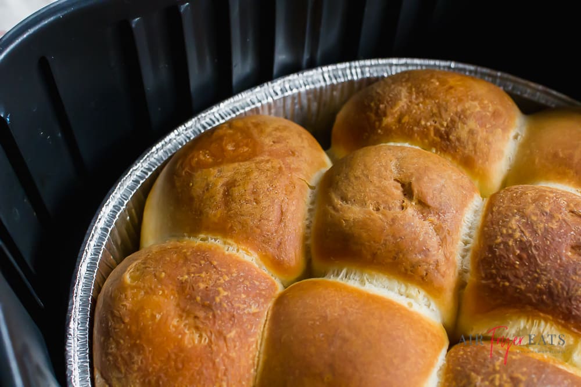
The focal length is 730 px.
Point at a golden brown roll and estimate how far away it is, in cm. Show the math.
Pixel: (436, 122)
Endpoints: (342, 108), (518, 134)
Size in the image = √((518 − 342)² + (134 − 108)²) = 178 px
True size ≈ 5.7 cm
Depth = focal length × true size ÷ size in the image = 730 × 5.7 ÷ 178 = 23.4 cm
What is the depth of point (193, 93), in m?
0.26
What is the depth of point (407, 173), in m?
0.21
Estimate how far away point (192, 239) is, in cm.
21.3
